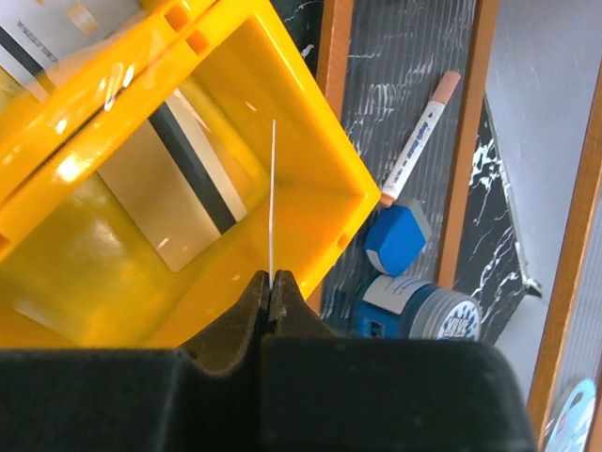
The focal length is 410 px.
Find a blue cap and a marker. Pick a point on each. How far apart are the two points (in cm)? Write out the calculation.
Blue cap: at (399, 234), depth ≈ 30.3 cm
Marker: at (416, 143), depth ≈ 30.5 cm
Difference across the image ≈ 7.0 cm
Depth difference = 30.5 - 30.3 = 0.2 cm
Total distance = sqrt(difference across the image^2 + depth difference^2) = sqrt(7.0^2 + 0.2^2) = 7.0 cm
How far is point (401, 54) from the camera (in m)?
0.311
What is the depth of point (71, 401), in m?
0.031
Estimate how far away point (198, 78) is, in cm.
21.0
